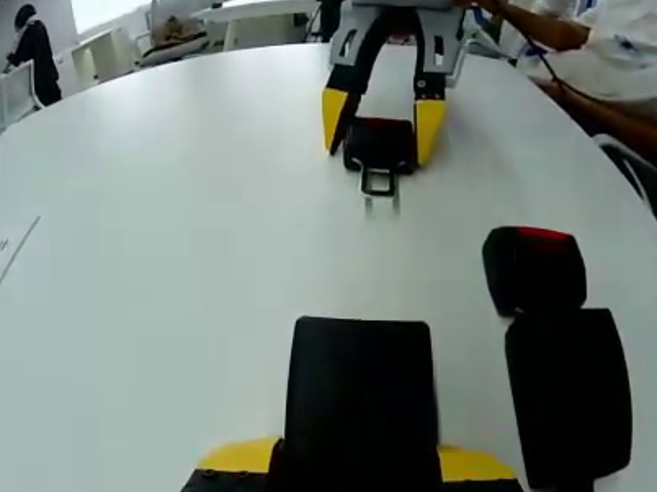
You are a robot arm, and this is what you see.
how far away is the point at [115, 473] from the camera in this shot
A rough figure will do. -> 4 inches.
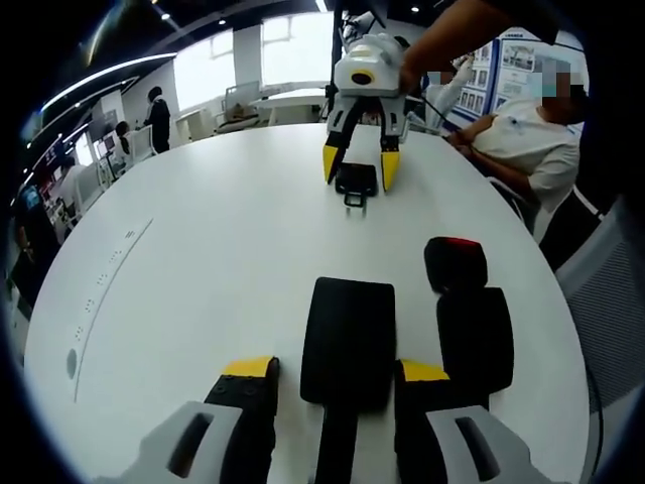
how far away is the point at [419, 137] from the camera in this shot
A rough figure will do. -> 19 inches.
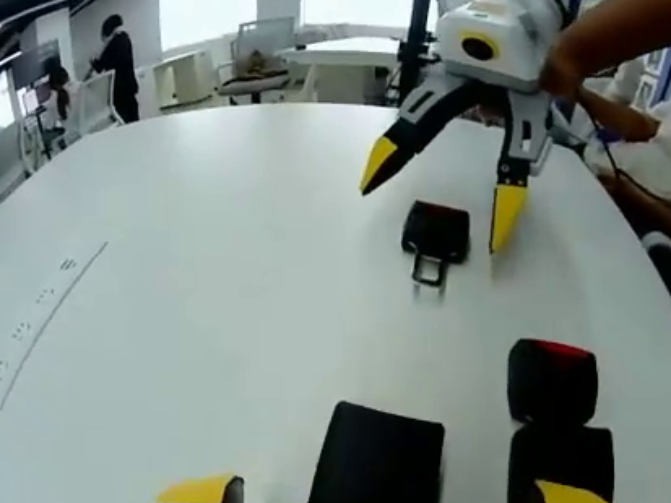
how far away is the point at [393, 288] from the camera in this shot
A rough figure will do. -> 9 inches.
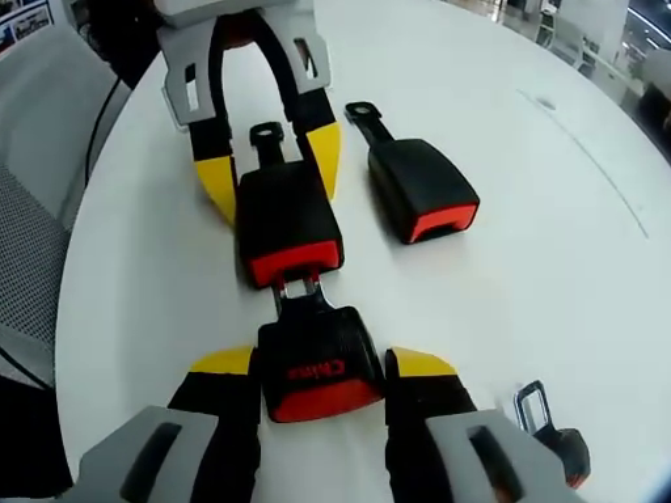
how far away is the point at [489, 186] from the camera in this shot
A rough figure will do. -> 7 inches.
